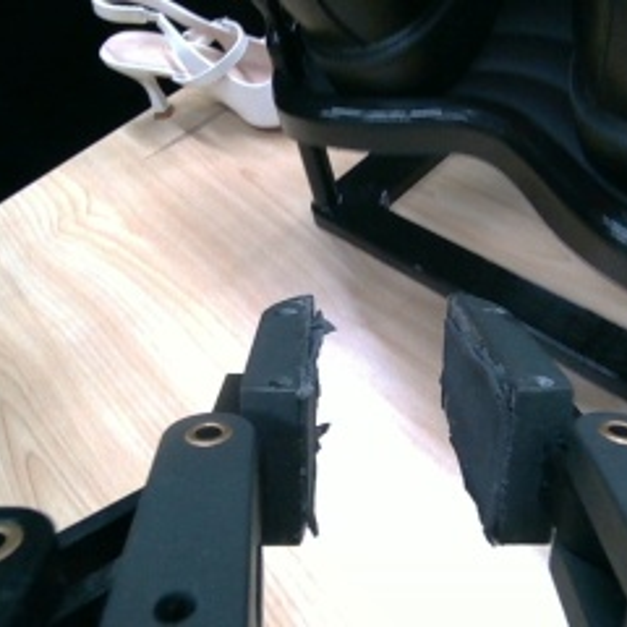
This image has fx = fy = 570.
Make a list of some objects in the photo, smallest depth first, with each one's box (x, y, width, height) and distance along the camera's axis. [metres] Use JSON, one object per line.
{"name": "black leather shoe", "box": [280, 0, 219, 97], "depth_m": 0.227}
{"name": "white high-heeled sandal", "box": [91, 0, 189, 128], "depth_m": 0.480}

